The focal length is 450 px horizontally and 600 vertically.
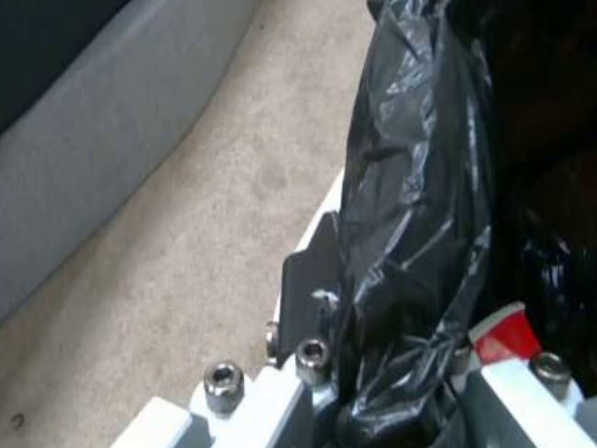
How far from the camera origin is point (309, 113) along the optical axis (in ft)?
2.366

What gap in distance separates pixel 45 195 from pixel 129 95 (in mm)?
148

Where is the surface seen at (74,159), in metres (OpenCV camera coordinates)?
(-0.292, -0.063, 0.585)

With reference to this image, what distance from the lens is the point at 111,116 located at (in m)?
0.610

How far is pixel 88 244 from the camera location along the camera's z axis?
639 millimetres

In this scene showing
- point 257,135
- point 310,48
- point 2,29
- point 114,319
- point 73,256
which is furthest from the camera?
point 310,48

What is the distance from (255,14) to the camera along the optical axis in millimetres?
944

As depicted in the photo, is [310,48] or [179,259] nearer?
[179,259]

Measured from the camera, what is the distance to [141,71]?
2.073ft

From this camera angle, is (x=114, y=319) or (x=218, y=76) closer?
(x=114, y=319)

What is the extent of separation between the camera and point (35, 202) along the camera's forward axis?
1.842 ft

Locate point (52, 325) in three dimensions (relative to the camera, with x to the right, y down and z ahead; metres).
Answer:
(-0.312, 0.097, 0.565)

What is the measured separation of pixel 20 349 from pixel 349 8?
705 mm

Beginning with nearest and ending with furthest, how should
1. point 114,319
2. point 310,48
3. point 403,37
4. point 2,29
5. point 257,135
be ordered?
1. point 403,37
2. point 2,29
3. point 114,319
4. point 257,135
5. point 310,48

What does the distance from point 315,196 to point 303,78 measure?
0.231 m

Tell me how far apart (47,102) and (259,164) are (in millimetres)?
281

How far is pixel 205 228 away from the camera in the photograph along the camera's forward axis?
61.6 centimetres

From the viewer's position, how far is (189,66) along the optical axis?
2.359 ft

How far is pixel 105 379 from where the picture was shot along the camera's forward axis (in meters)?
0.504

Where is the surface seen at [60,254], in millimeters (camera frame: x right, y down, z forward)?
(-328, 32, 616)

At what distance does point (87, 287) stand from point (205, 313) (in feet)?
0.591

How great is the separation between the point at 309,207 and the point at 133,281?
0.241m
